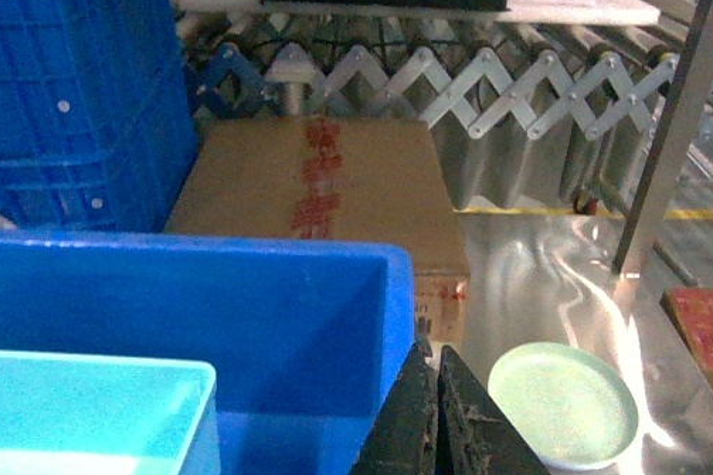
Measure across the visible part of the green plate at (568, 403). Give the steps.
True size ≈ 18.1 cm
Opposite edges: (522, 346), (614, 459)
Apparent size = √((614 - 522)² + (459 - 346)²) = 146 px
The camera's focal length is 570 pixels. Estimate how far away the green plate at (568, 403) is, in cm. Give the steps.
Depth = focal length · true size / apparent size = 570 · 18.1 / 146 = 70.7 cm
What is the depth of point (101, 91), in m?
0.56
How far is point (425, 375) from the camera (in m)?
0.09
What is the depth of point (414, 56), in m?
0.98
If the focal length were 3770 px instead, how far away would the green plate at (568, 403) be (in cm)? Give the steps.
Depth = focal length · true size / apparent size = 3770 · 18.1 / 146 = 467.4 cm
